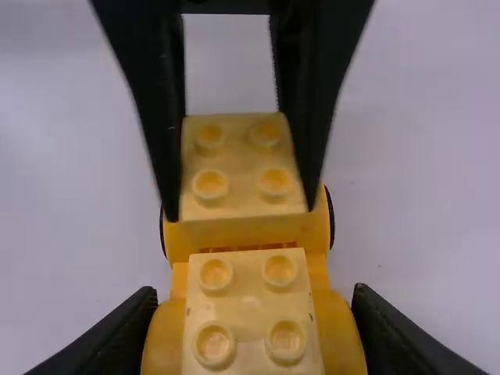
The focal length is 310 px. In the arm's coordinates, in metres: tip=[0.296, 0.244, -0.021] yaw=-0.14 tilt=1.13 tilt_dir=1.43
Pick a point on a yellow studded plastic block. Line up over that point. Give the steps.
Yellow studded plastic block: pixel (251, 318)
Spot straight below the gripper: (253, 303)
Gap right in the image ≈ -0.001 m
Gap up in the image ≈ -0.010 m
Image right, in the arm's axes = (cos(yaw), sin(yaw)) = (cos(-0.14), sin(-0.14)) = (0.990, -0.140)
Image up, in the arm's axes = (-sin(yaw), cos(yaw)) = (0.140, 0.990)
Move = gap right * image right + gap up * image up = -0.001 * (0.990, -0.140) + (-0.010) * (0.140, 0.990) = (-0.002, -0.010) m
Goal = tip + move = (0.296, 0.244) + (-0.002, -0.010) = (0.294, 0.234) m
Distance to move = sqrt((-0.002)^2 + (-0.010)^2) = 0.010 m
Lined up before the move (within 0.02 m)? 0.010 < 0.02, so yes
